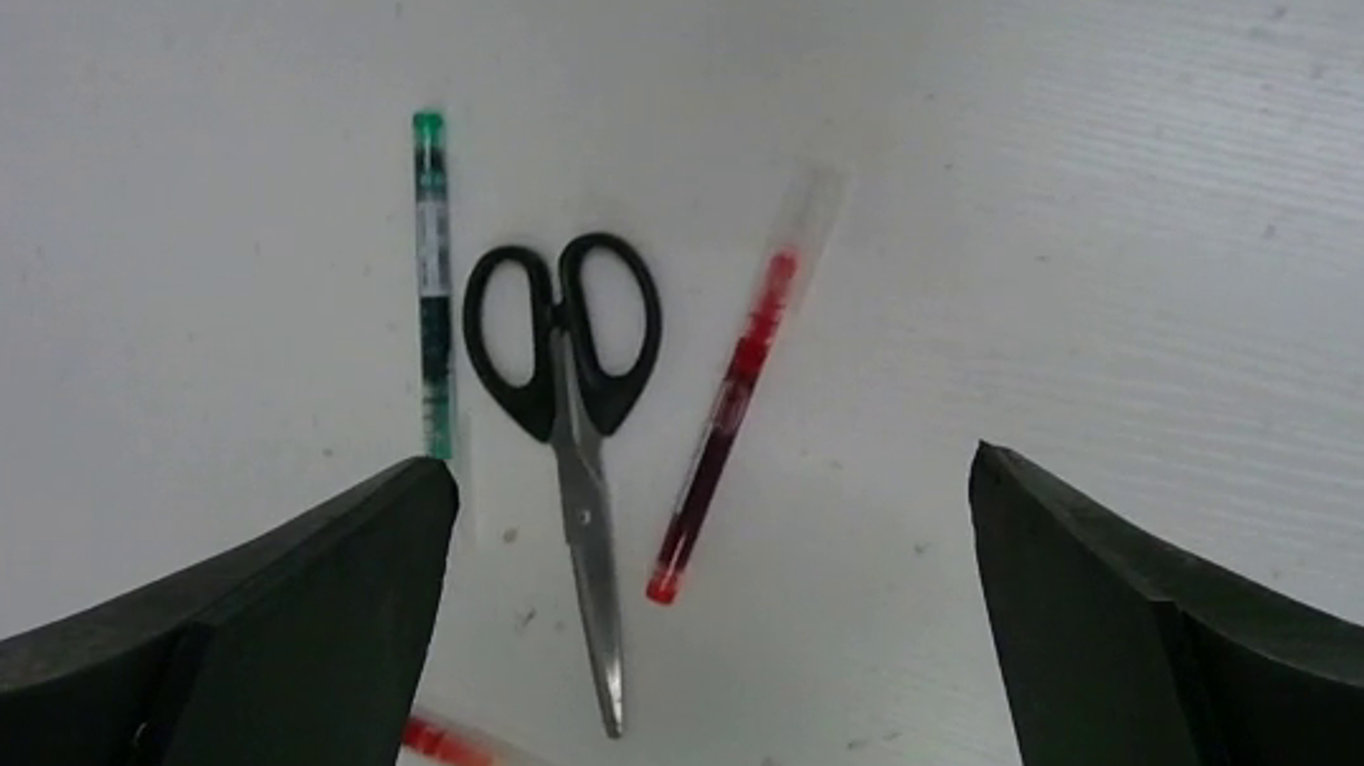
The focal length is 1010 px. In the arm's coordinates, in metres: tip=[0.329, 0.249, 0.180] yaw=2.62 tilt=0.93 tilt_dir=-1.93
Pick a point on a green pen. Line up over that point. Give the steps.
Green pen: pixel (427, 123)
Spot straight below the gripper: (840, 428)
Gap right in the image ≈ -0.129 m
Gap up in the image ≈ 0.098 m
Image right, in the arm's axes = (cos(yaw), sin(yaw)) = (cos(2.62), sin(2.62)) = (-0.867, 0.498)
Image up, in the arm's axes = (-sin(yaw), cos(yaw)) = (-0.498, -0.867)
Move = gap right × image right + gap up × image up = -0.129 × (-0.867, 0.498) + 0.098 × (-0.498, -0.867) = (0.063, -0.149) m
Target = tip + move = (0.329, 0.249) + (0.063, -0.149) = (0.392, 0.100) m
Distance to move = √(0.063² + (-0.149)²) = 0.162 m
Already lined up (within 0.02 m)? 0.162 ≥ 0.02, so no
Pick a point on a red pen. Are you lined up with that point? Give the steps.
Red pen: pixel (804, 224)
Spot straight below the gripper: (840, 428)
Gap right in the image ≈ -0.009 m
Gap up in the image ≈ 0.060 m
Image right, in the arm's axes = (cos(yaw), sin(yaw)) = (cos(2.62), sin(2.62)) = (-0.867, 0.498)
Image up, in the arm's axes = (-sin(yaw), cos(yaw)) = (-0.498, -0.867)
Move = gap right × image right + gap up × image up = -0.009 × (-0.867, 0.498) + 0.060 × (-0.498, -0.867) = (-0.022, -0.057) m
Target = tip + move = (0.329, 0.249) + (-0.022, -0.057) = (0.307, 0.192) m
Distance to move = √((-0.022)² + (-0.057)²) = 0.061 m
Lined up (within 0.02 m)? 0.061 ≥ 0.02, so no
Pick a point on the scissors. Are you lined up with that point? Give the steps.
Scissors: pixel (574, 402)
Spot straight below the gripper: (840, 428)
Gap right in the image ≈ -0.083 m
Gap up in the image ≈ 0.009 m
Image right, in the arm's axes = (cos(yaw), sin(yaw)) = (cos(2.62), sin(2.62)) = (-0.867, 0.498)
Image up, in the arm's axes = (-sin(yaw), cos(yaw)) = (-0.498, -0.867)
Move = gap right × image right + gap up × image up = -0.083 × (-0.867, 0.498) + 0.009 × (-0.498, -0.867) = (0.067, -0.049) m
Target = tip + move = (0.329, 0.249) + (0.067, -0.049) = (0.396, 0.200) m
Distance to move = √(0.067² + (-0.049)²) = 0.083 m
Lined up (within 0.02 m)? 0.083 ≥ 0.02, so no
